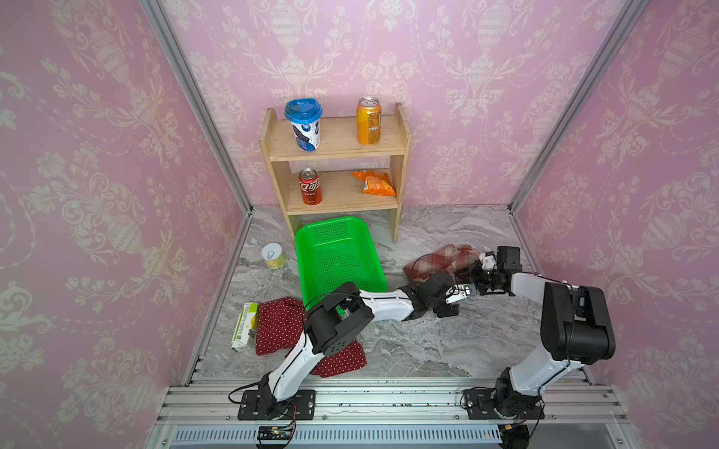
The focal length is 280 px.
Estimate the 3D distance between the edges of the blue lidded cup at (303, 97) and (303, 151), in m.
0.133
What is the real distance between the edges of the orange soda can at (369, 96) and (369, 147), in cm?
12.5
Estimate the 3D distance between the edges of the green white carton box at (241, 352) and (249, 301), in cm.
15.0
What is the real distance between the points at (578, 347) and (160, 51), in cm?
117.4
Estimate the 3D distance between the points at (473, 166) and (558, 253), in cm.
44.2
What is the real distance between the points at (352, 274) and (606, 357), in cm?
70.4
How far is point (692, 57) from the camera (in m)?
0.589
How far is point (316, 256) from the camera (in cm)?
106.1
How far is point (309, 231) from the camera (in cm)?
104.3
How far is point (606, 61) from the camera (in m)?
0.774
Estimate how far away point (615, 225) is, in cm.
77.1
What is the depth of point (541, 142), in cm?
101.8
